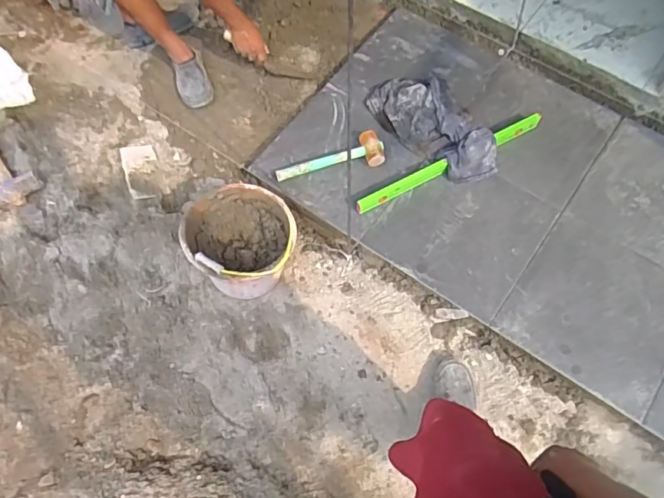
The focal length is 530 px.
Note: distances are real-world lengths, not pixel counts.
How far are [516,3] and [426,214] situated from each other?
2.939ft

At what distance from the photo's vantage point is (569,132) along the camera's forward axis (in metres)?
1.673

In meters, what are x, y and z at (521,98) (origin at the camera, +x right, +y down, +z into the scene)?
(0.612, -0.485, 1.709)

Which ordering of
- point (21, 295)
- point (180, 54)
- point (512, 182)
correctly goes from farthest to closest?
point (180, 54)
point (512, 182)
point (21, 295)

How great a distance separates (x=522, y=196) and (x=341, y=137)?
563mm

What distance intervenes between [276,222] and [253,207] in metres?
0.076

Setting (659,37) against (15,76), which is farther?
(659,37)

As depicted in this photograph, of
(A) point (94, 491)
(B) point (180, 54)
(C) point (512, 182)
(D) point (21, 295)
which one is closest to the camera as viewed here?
(A) point (94, 491)

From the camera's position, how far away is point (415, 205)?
1.527 m

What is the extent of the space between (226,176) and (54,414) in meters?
0.828

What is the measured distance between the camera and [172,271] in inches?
59.26

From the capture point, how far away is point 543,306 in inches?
53.60

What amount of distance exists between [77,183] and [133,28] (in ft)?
2.369

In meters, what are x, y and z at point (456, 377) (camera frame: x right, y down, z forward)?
(0.310, 0.319, 1.308)

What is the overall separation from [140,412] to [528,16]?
1.776 m

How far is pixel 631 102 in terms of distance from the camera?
1.727 m

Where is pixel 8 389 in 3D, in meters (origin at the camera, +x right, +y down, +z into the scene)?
(-0.867, 0.376, 1.414)

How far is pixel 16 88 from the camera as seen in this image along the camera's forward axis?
1.534 metres

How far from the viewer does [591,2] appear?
187.1cm

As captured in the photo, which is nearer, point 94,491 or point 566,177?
point 94,491

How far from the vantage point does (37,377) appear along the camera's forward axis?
4.683ft

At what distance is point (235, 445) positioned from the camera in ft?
4.326

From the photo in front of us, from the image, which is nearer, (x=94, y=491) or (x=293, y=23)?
(x=94, y=491)
